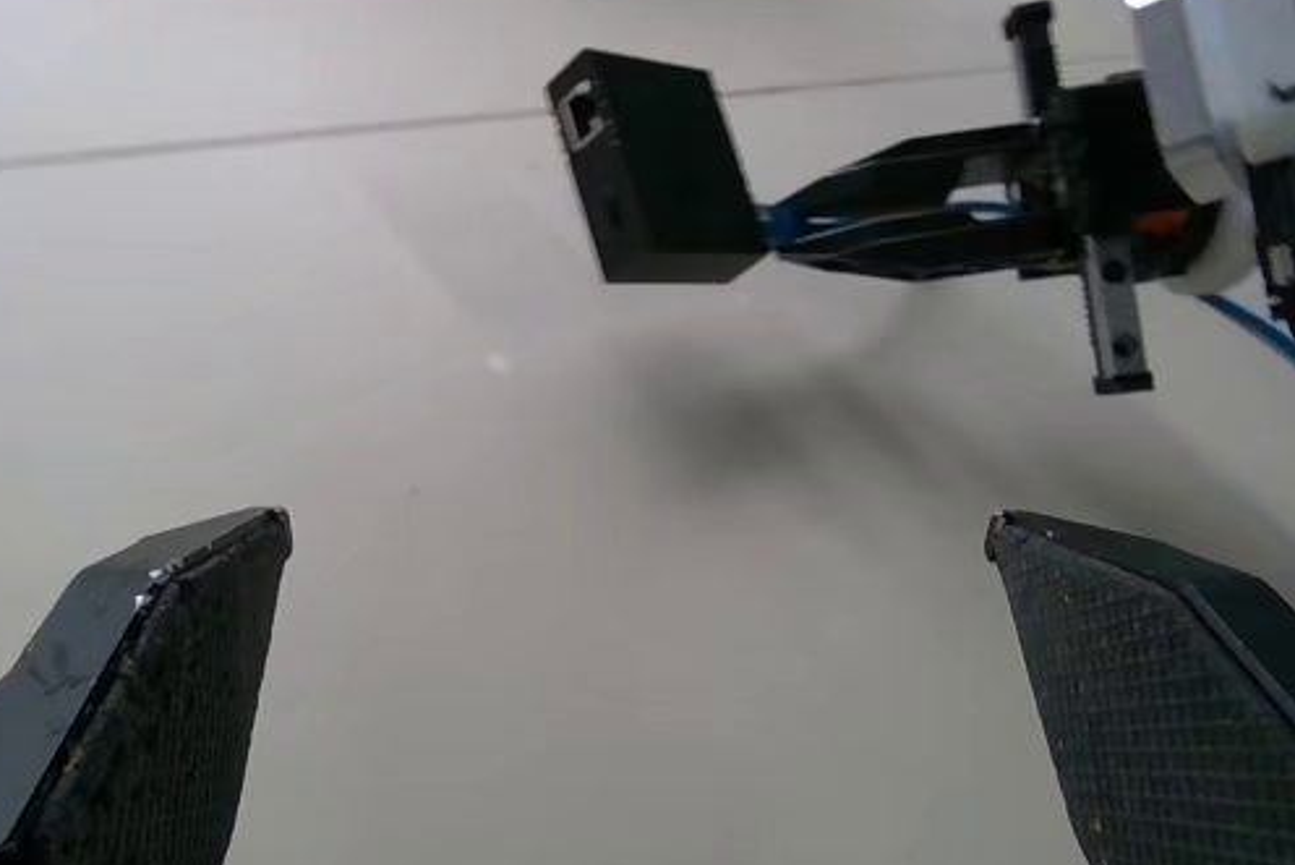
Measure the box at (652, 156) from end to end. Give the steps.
Physical size ≈ 5.7 cm
Opposite edges: (620, 55), (694, 284)
Size in the image = √((694 − 620)² + (284 − 55)²) = 241 px
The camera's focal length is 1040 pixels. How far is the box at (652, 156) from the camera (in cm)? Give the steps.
Distance = focal length × physical size ÷ size in the image = 1040 × 5.7 ÷ 241 = 24.6 cm
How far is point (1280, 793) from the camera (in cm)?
6.2
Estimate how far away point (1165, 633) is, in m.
0.074
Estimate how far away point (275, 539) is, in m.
0.097
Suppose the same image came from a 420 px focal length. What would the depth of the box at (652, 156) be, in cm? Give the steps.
Distance = focal length × physical size ÷ size in the image = 420 × 5.7 ÷ 241 = 9.9 cm
